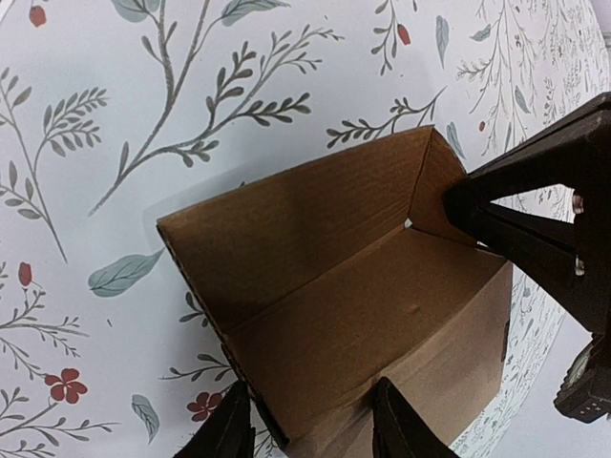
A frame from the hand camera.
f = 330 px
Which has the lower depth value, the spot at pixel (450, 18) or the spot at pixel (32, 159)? spot at pixel (32, 159)
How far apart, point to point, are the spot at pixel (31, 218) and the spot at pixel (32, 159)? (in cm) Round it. 2
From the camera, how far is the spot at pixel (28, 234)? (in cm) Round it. 8
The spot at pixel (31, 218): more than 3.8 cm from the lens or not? Yes.
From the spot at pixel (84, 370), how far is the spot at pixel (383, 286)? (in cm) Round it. 12
